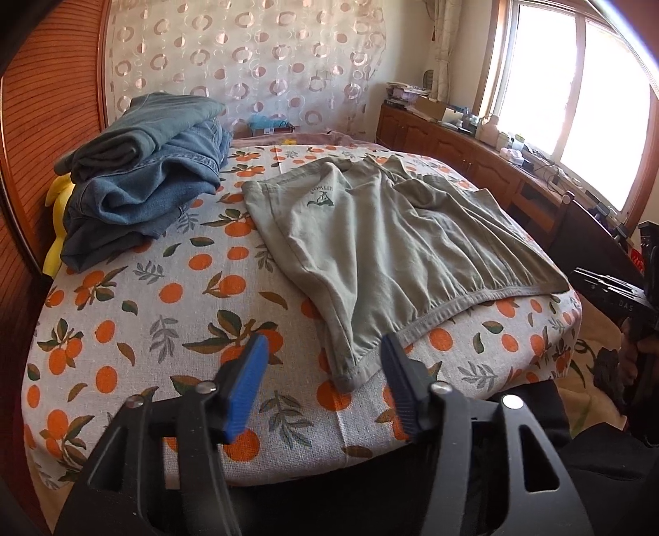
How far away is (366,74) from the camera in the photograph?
160.9cm

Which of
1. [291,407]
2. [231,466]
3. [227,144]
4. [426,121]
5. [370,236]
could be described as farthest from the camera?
[426,121]

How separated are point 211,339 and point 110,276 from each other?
0.419 ft

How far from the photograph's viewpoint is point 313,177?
0.994 ft

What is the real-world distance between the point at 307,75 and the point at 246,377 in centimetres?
218.6

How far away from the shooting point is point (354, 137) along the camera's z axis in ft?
6.63

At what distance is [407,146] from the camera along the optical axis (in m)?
1.77

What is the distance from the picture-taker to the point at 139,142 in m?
0.13

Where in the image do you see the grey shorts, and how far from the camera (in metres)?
(382, 243), 0.237 metres

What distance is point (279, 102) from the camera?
1659 millimetres

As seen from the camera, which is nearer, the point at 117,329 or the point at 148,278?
the point at 117,329

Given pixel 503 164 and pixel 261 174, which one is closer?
pixel 261 174

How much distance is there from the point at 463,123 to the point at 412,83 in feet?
2.45

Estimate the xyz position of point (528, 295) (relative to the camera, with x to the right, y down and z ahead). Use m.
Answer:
(0.241, 0.022, 0.227)

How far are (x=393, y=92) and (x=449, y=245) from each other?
2233mm

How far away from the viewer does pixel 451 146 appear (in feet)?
4.55

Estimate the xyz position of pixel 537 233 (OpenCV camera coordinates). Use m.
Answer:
(1.139, -0.230, 0.986)

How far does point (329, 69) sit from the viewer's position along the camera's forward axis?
1533mm
